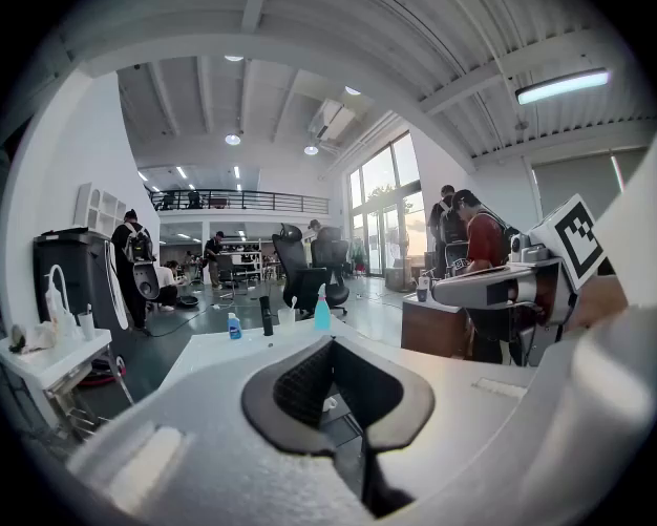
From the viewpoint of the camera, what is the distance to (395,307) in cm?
234.6

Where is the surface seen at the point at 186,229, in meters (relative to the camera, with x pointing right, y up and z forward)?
(-5.690, 1.337, 5.030)

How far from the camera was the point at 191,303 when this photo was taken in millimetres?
2319

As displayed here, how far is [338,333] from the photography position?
0.666m

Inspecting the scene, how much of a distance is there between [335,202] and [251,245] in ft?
12.893

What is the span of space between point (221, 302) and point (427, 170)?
526.1 centimetres

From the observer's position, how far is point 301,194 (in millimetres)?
6500

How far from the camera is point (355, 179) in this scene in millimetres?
5962

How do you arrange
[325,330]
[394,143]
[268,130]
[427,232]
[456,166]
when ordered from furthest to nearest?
1. [268,130]
2. [394,143]
3. [427,232]
4. [456,166]
5. [325,330]

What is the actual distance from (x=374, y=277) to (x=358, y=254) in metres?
0.980

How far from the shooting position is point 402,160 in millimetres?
3969

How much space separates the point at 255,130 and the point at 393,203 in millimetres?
5822

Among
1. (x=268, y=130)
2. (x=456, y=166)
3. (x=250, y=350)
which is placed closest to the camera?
(x=250, y=350)

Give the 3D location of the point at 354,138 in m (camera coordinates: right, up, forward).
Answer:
(0.915, 4.482, 4.768)

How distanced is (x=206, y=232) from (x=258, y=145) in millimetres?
4052

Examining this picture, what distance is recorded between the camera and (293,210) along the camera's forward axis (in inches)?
247.46

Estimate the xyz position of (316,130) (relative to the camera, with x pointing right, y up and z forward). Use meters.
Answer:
(-0.387, 4.182, 4.136)

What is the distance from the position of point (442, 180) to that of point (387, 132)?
2578mm

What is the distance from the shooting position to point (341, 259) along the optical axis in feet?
6.408

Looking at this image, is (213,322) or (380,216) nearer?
(213,322)

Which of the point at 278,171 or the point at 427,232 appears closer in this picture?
the point at 427,232

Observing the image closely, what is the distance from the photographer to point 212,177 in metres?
5.695

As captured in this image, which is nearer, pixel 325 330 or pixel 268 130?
pixel 325 330
